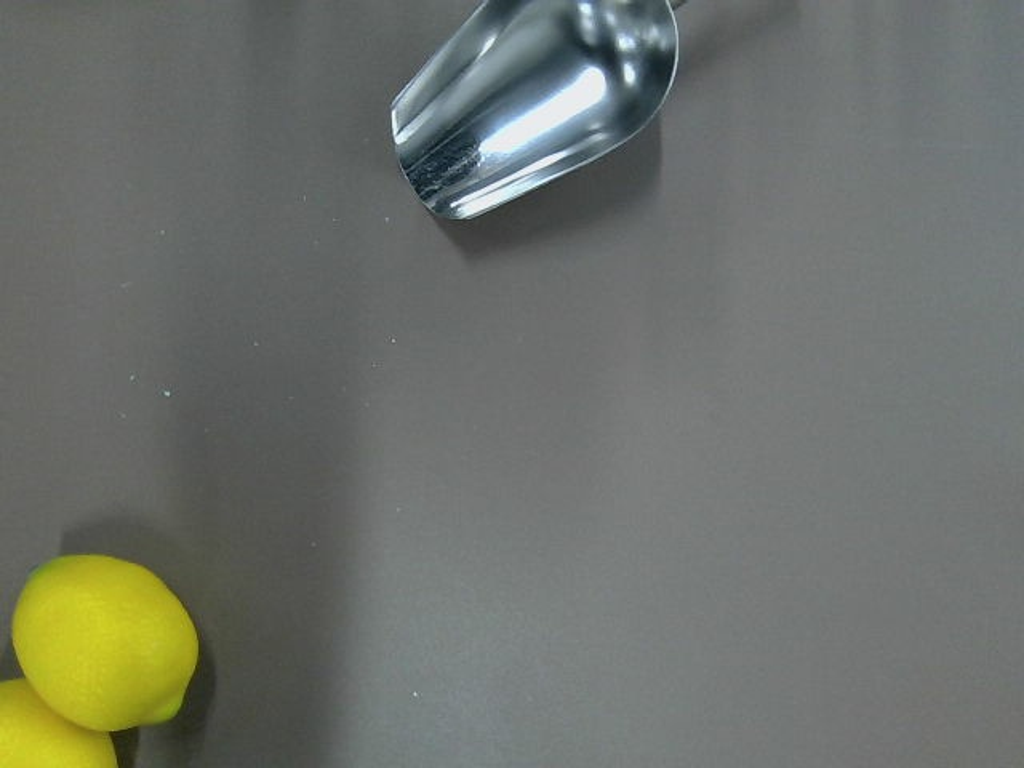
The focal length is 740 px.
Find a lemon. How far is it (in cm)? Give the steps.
Pixel: (104, 639)
Edges: (105, 557), (105, 730)
Span in pixels = 730 - 557 = 173 px
Actual span ≈ 7.4 cm
Distance = focal length × actual span / span in pixels = 740 × 7.4 / 173 = 31.7 cm
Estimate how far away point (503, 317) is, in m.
0.383
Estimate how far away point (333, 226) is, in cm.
38.3
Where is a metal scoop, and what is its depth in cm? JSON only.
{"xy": [541, 84], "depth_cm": 36.0}
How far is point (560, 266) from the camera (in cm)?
38.5
